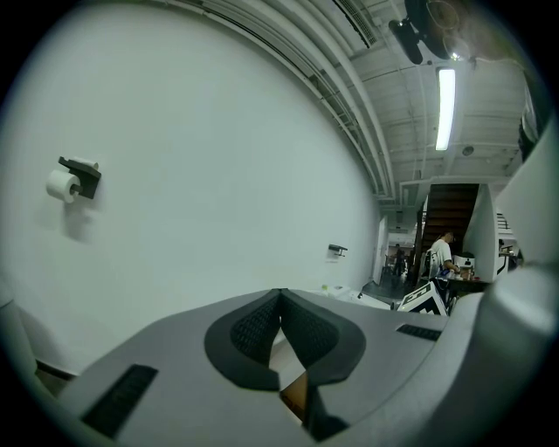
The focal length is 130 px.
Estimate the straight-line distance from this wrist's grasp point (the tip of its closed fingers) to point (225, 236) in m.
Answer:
0.523

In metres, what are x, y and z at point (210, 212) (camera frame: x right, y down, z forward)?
(-0.282, -0.050, 0.527)

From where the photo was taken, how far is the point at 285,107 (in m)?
0.792

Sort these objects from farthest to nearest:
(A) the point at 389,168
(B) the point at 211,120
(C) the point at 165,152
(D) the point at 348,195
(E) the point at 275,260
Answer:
(A) the point at 389,168, (D) the point at 348,195, (E) the point at 275,260, (B) the point at 211,120, (C) the point at 165,152

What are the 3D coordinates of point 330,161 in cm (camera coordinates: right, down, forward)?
(55.1, -64.6, 121.4)

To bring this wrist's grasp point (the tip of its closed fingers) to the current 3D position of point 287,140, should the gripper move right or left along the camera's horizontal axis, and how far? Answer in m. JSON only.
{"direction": "right", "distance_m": 0.070}

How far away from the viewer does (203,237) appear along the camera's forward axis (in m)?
0.512

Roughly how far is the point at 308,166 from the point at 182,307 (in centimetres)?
117.2

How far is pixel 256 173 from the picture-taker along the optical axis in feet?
2.196

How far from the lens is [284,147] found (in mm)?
795

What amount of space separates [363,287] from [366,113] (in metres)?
3.320

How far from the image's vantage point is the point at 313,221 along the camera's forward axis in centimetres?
101.7

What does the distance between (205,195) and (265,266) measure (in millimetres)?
483

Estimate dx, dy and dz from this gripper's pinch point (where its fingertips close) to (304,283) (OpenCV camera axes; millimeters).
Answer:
(212, 412, 869)

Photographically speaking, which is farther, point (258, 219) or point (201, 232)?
point (258, 219)

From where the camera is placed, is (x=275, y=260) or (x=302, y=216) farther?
(x=302, y=216)

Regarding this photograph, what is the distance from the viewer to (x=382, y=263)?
3298 millimetres

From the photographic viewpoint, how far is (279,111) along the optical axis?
0.754 m

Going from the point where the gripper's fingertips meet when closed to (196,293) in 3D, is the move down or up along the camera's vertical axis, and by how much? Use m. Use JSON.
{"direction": "down", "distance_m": 0.249}

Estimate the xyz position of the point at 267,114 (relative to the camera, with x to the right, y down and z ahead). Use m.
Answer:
(-0.055, -0.698, 0.696)

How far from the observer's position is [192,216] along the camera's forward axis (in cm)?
48.0

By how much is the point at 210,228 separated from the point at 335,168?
1.349m

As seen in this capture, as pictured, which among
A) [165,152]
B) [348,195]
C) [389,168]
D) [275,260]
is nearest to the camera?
[165,152]

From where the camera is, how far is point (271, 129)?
720mm

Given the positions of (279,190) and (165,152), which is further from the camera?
(279,190)

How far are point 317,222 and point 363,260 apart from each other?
77.67 inches

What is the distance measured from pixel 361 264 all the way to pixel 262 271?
2.230m
